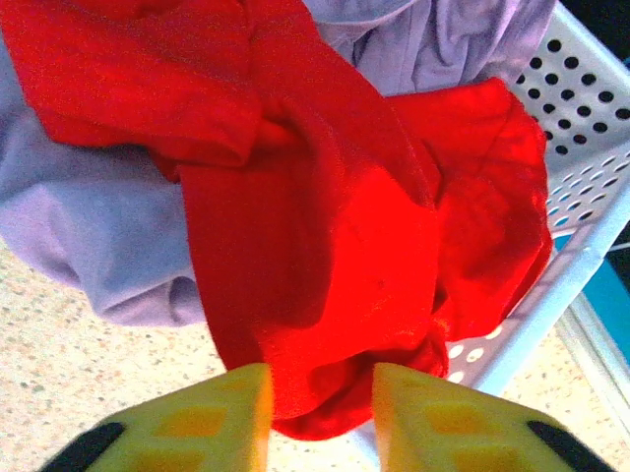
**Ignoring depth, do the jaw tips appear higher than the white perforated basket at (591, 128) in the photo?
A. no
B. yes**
A

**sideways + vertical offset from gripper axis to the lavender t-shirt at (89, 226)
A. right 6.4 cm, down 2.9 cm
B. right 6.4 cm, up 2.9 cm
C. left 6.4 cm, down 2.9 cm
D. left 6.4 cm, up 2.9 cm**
D

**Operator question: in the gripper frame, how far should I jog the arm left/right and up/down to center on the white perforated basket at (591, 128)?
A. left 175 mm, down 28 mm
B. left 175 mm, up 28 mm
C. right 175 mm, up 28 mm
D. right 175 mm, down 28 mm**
C

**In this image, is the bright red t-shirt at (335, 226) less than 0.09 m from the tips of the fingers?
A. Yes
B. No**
A

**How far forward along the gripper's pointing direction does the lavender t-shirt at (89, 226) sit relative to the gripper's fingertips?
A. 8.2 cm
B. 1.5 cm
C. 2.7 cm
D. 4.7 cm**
C

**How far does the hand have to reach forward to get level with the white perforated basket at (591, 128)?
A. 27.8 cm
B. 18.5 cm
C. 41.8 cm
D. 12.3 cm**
B

